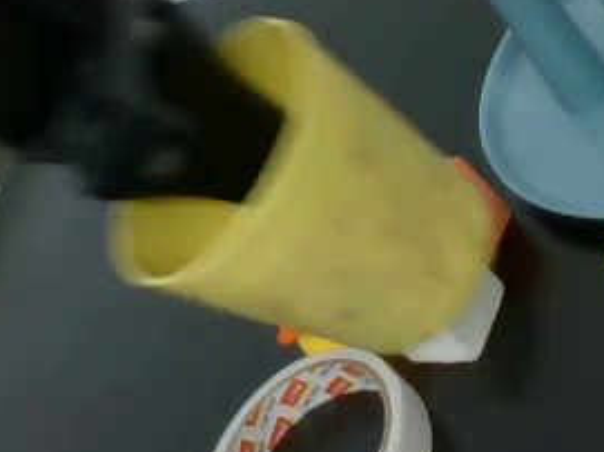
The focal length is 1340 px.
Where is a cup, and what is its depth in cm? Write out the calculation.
Position in the image: (330, 214)
Endpoints: (253, 319), (389, 107)
Size in the image = sqrt((389 - 253)^2 + (319 - 107)^2) = 252 px
Actual size: about 7.2 cm
Depth = focal length * actual size / size in the image = 1340 * 7.2 / 252 = 38.3 cm
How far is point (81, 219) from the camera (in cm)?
67.9
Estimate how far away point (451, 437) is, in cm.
42.6
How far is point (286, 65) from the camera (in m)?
0.371
